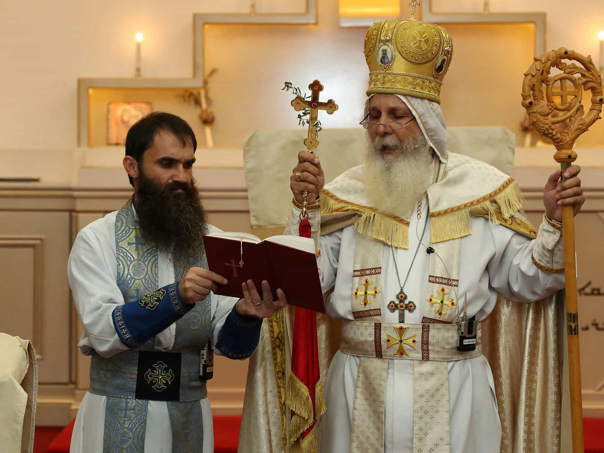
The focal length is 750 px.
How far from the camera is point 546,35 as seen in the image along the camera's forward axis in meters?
6.13

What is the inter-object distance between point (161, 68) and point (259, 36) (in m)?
0.86

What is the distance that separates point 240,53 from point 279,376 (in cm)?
374

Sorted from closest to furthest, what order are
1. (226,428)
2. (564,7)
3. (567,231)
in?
(567,231) < (226,428) < (564,7)

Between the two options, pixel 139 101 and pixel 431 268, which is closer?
pixel 431 268

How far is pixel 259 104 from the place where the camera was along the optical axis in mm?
6344

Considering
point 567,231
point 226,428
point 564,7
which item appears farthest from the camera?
point 564,7

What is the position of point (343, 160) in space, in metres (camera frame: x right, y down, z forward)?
(0.25, -0.41, 4.59)

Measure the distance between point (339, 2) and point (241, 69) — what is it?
38.5 inches

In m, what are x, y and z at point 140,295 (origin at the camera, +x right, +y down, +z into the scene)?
(-0.60, 0.26, 2.80)

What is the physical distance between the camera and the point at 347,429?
10.1 feet

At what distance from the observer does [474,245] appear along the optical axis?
122 inches

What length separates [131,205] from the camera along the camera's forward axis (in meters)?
2.99

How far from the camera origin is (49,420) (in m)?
5.66

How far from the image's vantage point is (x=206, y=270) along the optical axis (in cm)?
258

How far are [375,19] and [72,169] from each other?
273 centimetres

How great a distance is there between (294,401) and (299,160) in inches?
37.9

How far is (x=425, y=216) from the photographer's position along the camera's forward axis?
10.6 feet

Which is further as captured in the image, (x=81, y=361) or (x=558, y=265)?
(x=81, y=361)

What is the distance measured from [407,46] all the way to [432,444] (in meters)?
1.65

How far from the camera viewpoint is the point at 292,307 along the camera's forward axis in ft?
11.2

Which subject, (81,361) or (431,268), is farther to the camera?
(81,361)

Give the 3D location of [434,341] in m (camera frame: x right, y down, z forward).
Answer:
(0.53, 0.46, 2.98)
